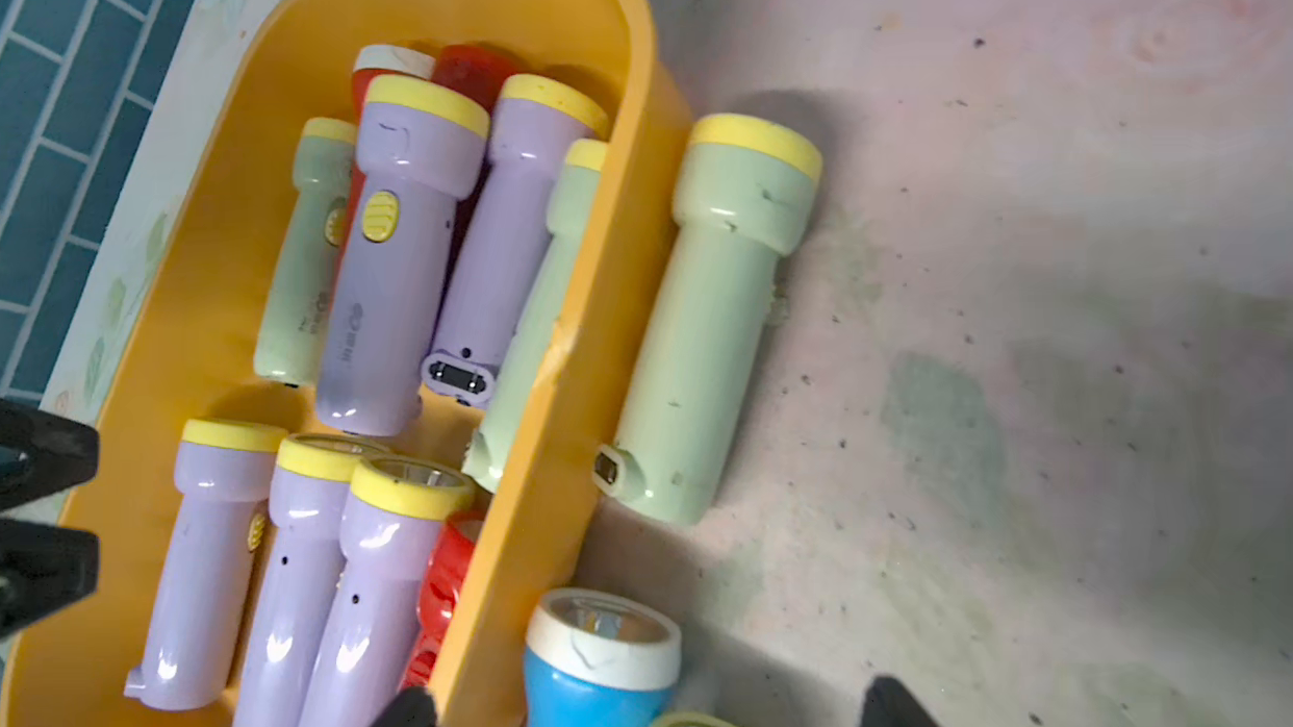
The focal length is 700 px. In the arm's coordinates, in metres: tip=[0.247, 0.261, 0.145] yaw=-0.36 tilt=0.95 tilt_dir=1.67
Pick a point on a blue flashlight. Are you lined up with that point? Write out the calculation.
Blue flashlight: at (602, 661)
Going straight down, the gripper lands at: (878, 651)
Error right in the picture ≈ -0.064 m
Error up in the picture ≈ -0.003 m
Picture right, in the arm's axes = (cos(yaw), sin(yaw)) = (cos(-0.36), sin(-0.36)) = (0.936, -0.352)
Picture up, in the arm's axes = (-sin(yaw), cos(yaw)) = (0.352, 0.936)
Move = error right * picture right + error up * picture up = -0.064 * (0.936, -0.352) + (-0.003) * (0.352, 0.936) = (-0.061, 0.020) m
Target = tip + move = (0.247, 0.261) + (-0.061, 0.020) = (0.186, 0.281) m
Length of the move = sqrt((-0.061)^2 + 0.020^2) = 0.064 m
Lined up (within 0.02 m)? 0.064 >= 0.02, so no
